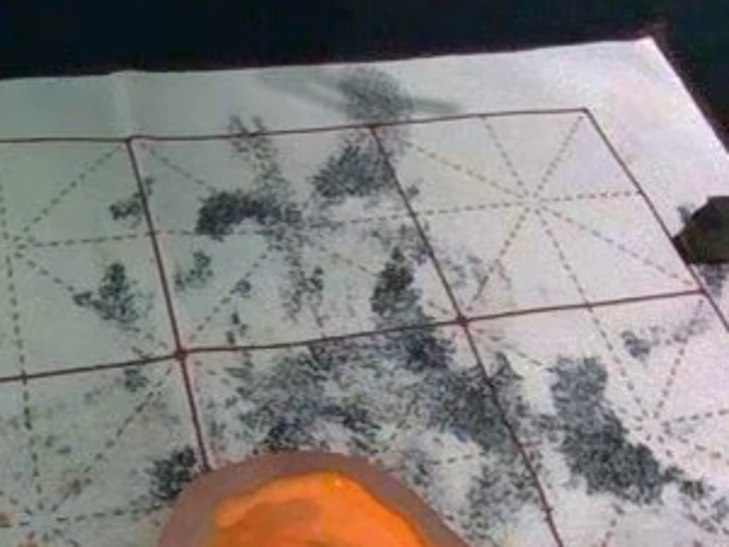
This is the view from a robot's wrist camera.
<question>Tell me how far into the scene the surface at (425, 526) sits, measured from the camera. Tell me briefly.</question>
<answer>Approximately 26.0 cm.</answer>
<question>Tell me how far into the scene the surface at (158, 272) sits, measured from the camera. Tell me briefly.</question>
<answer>Approximately 31.5 cm.</answer>
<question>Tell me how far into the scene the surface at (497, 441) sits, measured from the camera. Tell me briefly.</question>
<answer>Approximately 30.4 cm.</answer>
